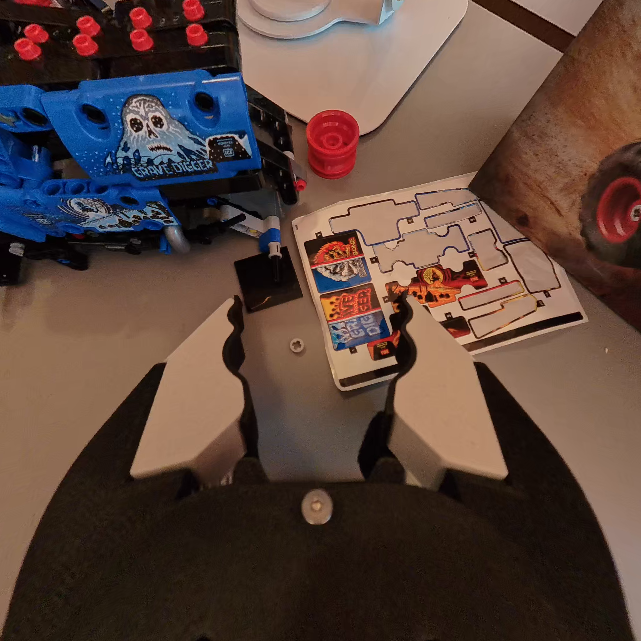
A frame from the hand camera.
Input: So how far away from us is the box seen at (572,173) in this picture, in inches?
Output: 4.8
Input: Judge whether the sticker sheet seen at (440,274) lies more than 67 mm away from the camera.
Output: yes
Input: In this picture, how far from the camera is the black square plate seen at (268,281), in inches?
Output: 6.1
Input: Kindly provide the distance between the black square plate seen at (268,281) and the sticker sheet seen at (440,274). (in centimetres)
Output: 9.9
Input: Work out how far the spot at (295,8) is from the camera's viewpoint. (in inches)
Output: 7.4
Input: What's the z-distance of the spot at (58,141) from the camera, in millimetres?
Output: 101
